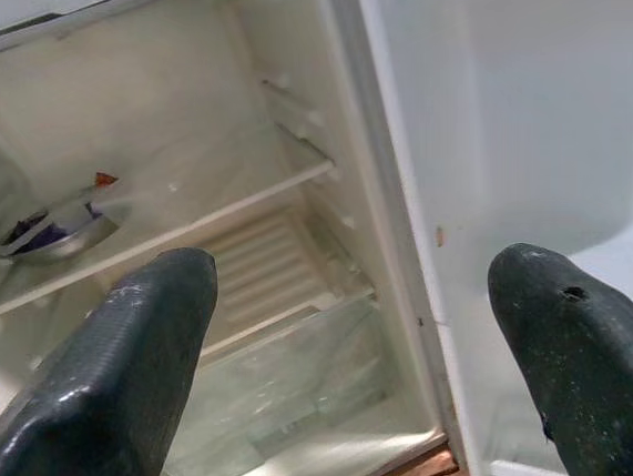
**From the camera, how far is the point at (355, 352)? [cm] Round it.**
About 63 centimetres

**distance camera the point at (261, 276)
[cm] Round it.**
About 65 centimetres

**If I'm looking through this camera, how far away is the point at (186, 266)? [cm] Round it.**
About 9 centimetres

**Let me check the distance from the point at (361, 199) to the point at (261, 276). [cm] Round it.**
About 27 centimetres

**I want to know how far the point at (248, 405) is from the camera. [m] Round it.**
About 0.60 metres

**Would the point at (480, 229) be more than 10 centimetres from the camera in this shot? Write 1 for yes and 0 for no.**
1

